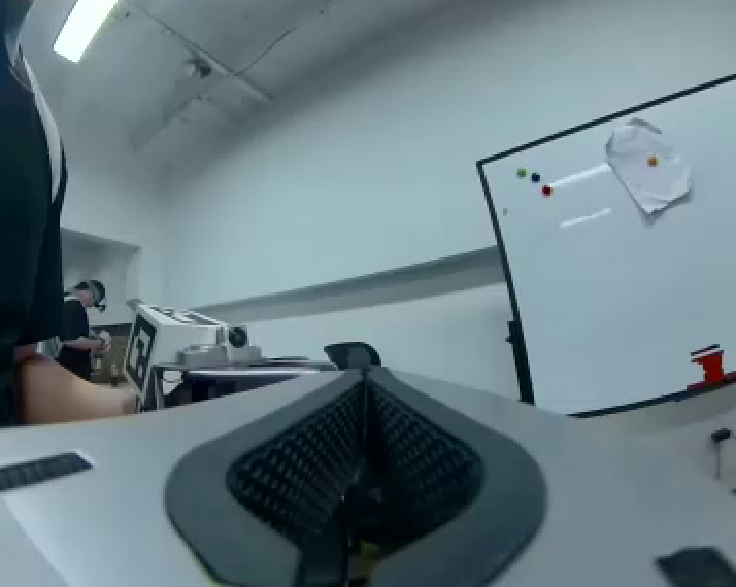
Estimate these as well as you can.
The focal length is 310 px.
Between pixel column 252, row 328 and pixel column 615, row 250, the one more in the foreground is pixel column 615, row 250.
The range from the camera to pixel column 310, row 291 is 1.89 m.
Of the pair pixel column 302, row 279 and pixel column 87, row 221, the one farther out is pixel column 87, row 221.
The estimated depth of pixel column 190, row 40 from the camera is 1.45 m.
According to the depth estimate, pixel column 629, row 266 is 0.76 m from the camera.
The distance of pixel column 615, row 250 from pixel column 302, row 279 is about 1.59 m.
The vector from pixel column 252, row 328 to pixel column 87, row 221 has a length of 1.95 m.
